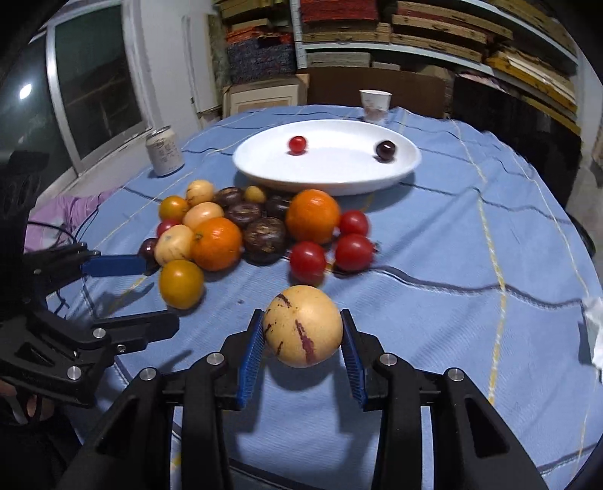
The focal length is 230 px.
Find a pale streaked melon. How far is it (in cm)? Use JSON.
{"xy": [302, 326], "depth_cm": 9.7}
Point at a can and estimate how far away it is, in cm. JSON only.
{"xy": [165, 151], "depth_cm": 34.1}
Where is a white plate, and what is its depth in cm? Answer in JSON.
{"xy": [328, 181], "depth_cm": 20.6}
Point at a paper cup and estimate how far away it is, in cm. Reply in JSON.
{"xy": [374, 100], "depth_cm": 43.3}
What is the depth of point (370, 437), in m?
0.093
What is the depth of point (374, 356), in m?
0.083
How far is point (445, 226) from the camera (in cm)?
20.3
